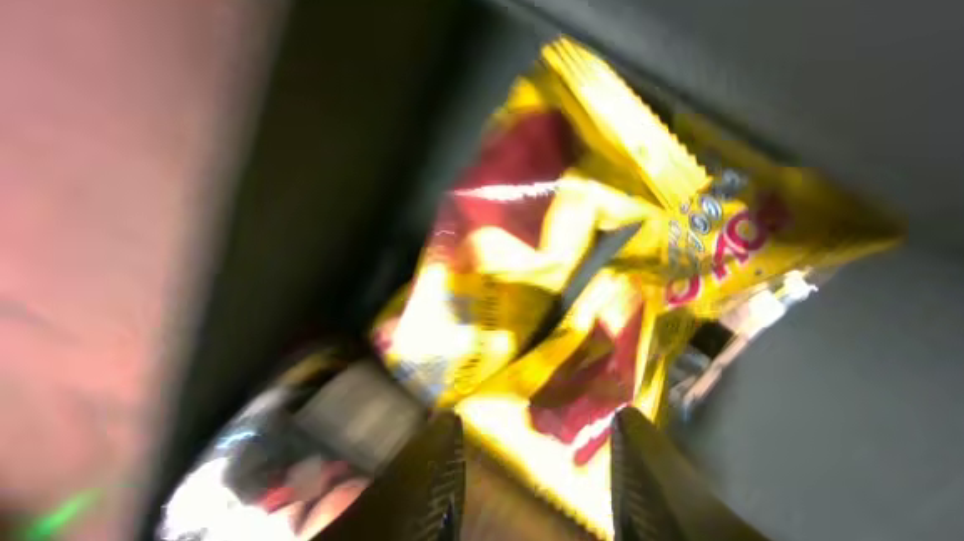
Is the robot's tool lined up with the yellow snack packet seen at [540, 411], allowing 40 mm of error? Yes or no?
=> yes
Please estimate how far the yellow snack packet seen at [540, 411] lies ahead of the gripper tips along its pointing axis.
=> 31 mm
